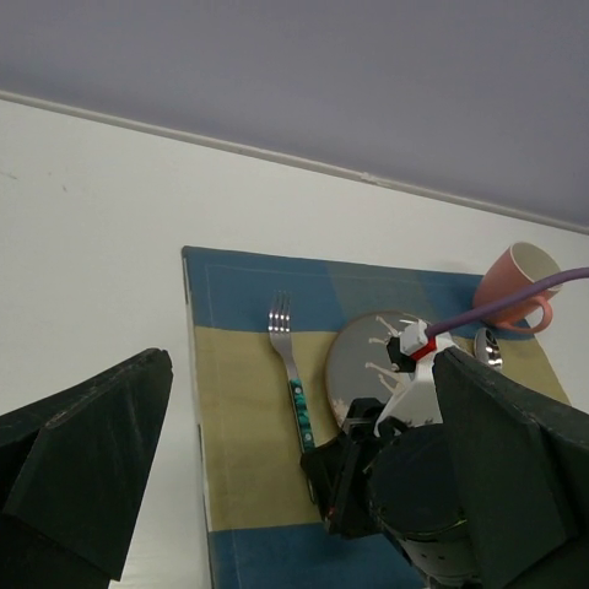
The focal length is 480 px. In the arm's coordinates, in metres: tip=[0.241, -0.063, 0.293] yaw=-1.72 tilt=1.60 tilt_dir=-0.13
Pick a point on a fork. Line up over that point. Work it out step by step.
Fork: at (291, 368)
Spot straight below the gripper: (180, 559)
Gap right in the image: about 0.076 m
Gap up in the image: about 0.181 m
Image right, in the arm's axes = (cos(yaw), sin(yaw)) = (cos(-1.72), sin(-1.72)) = (-0.149, -0.989)
Image up, in the arm's axes = (-sin(yaw), cos(yaw)) = (0.989, -0.149)
Move = gap right * image right + gap up * image up = 0.076 * (-0.149, -0.989) + 0.181 * (0.989, -0.149) = (0.168, -0.102) m
Goal = tip + move = (0.241, -0.063) + (0.168, -0.102) = (0.409, -0.165) m
Distance to move = sqrt(0.168^2 + (-0.102)^2) = 0.197 m
Lined up already (within 0.02 m)? 0.197 >= 0.02, so no
